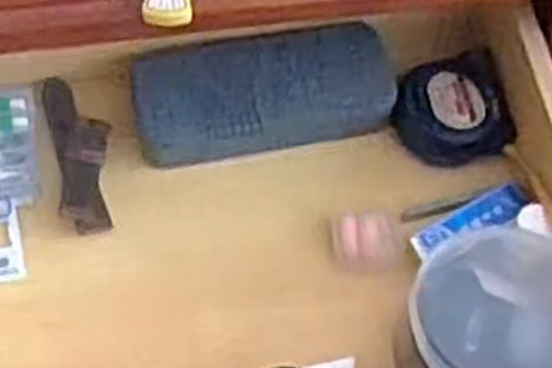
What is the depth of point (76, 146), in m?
0.62
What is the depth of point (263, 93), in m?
0.60
